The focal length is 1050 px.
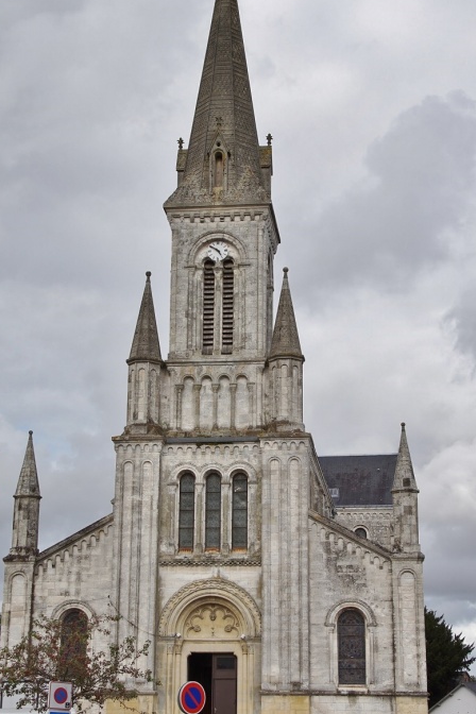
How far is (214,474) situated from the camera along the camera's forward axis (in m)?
41.9

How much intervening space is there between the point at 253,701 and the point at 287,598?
404 centimetres

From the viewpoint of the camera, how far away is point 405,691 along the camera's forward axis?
38404 mm

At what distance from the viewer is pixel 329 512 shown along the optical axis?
173ft

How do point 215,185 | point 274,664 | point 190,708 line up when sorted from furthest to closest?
point 215,185, point 274,664, point 190,708

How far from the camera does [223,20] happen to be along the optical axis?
173 feet

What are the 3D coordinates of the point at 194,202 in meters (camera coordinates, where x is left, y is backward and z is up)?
(1.91, -47.03, 6.88)

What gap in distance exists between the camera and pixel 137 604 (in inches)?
1574

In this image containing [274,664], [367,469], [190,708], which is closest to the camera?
[190,708]

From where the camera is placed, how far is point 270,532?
4030 cm

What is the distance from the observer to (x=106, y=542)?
41293 millimetres

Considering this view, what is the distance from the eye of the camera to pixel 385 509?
70504mm

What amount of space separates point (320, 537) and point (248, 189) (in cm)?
1626

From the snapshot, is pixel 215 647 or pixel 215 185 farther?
pixel 215 185

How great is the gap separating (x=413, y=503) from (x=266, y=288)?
1163 cm

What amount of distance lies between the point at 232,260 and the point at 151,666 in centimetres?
1765

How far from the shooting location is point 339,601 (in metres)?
39.6

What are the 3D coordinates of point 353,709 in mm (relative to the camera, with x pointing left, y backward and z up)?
(-4255, -38523, -13005)

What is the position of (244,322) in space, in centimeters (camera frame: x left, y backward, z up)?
(-30, -4498, 147)

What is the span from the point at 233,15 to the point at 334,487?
3335 centimetres

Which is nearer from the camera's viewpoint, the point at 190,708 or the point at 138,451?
the point at 190,708

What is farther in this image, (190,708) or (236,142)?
(236,142)

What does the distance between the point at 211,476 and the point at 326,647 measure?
8014 mm
